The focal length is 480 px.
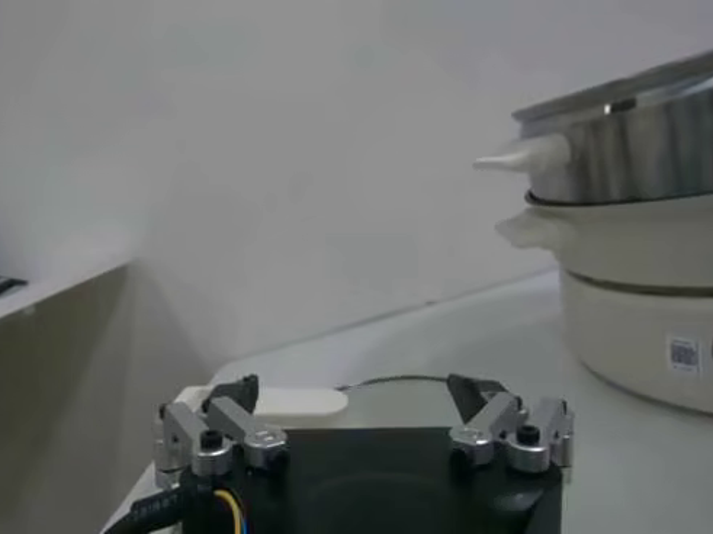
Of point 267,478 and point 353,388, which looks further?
point 353,388

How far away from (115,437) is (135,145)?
46.2 centimetres

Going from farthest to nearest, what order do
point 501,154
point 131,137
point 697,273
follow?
point 131,137 → point 501,154 → point 697,273

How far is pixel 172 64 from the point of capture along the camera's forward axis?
623 millimetres

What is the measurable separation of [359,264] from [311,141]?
7.13 inches

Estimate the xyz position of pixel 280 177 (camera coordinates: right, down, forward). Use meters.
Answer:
(-0.104, -0.122, 0.654)

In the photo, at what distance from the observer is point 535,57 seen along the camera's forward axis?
621mm

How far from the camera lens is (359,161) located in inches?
25.58

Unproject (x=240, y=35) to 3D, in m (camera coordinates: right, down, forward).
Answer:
(-0.151, -0.300, 0.616)

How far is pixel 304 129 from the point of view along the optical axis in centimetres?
64.1

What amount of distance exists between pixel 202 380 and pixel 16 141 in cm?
43.6

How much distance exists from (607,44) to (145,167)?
623mm

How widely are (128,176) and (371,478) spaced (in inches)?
25.02

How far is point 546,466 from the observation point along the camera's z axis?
0.151 m

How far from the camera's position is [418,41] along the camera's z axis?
0.617 metres

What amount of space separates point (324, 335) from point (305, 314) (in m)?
0.043

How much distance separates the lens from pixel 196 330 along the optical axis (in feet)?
2.307

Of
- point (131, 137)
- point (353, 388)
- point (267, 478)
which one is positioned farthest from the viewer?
point (131, 137)

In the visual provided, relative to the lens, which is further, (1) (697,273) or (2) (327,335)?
(2) (327,335)

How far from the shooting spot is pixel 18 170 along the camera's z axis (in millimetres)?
654

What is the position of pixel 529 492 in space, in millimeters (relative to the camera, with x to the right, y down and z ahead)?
(49, 65, 139)

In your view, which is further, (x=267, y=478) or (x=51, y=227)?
(x=51, y=227)

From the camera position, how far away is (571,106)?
314 millimetres
